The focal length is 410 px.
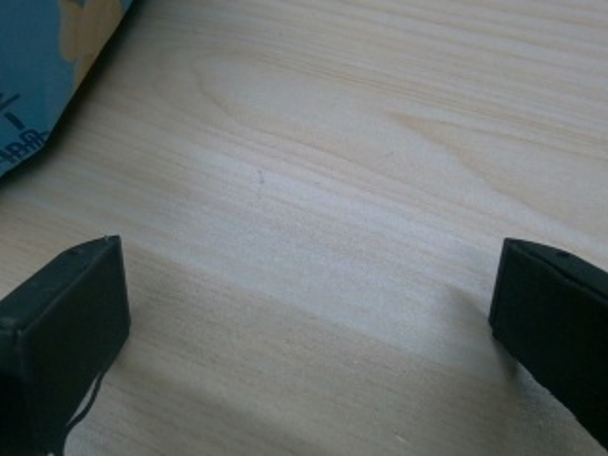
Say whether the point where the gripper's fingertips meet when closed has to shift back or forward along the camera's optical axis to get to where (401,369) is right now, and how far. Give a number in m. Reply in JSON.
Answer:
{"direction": "back", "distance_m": 0.018}

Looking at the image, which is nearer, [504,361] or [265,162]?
[504,361]

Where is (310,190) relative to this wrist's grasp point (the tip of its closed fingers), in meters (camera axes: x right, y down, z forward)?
(0.002, -0.017, 0.003)

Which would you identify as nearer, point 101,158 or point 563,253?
point 563,253

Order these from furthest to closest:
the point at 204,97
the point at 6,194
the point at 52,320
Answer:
the point at 204,97 > the point at 6,194 > the point at 52,320

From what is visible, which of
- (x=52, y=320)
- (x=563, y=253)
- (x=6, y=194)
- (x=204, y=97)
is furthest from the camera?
(x=204, y=97)

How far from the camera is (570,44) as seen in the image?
5.93 inches

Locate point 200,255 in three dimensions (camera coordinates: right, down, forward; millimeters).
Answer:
(-27, 7, 104)

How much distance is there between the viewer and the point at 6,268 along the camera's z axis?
0.324 ft

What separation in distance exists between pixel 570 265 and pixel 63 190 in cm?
11.9

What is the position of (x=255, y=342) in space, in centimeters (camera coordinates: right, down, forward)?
(-1.1, 2.7, 9.5)

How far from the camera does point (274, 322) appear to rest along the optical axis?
0.097m

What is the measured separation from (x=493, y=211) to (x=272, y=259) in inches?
2.41

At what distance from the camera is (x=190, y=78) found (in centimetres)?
13.3

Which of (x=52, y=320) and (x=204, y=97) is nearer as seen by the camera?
(x=52, y=320)

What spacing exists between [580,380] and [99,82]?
0.145 metres

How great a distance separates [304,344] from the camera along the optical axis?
0.313ft

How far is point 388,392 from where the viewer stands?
9.2 centimetres

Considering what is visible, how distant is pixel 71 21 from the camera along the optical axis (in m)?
0.095

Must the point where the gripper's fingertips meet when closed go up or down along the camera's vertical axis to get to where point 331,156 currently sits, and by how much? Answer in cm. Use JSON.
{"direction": "up", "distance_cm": 2.7}

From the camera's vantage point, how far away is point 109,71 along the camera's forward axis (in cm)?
13.3

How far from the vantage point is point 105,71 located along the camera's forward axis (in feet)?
0.435

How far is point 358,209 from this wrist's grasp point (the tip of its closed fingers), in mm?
19

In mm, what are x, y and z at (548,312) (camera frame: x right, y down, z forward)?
(42, 15, 74)

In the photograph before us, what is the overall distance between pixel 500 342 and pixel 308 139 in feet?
0.240

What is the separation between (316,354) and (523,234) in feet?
0.209
